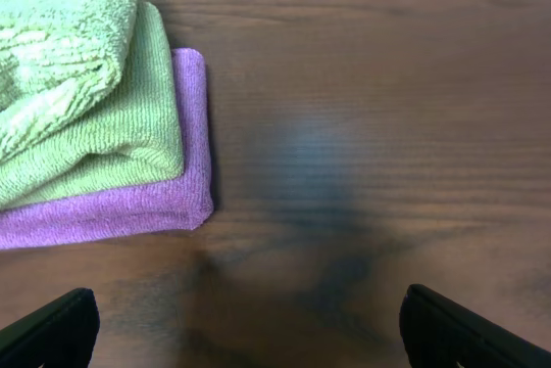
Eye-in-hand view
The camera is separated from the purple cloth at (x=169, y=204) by seventeen centimetres.
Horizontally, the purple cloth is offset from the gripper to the left.
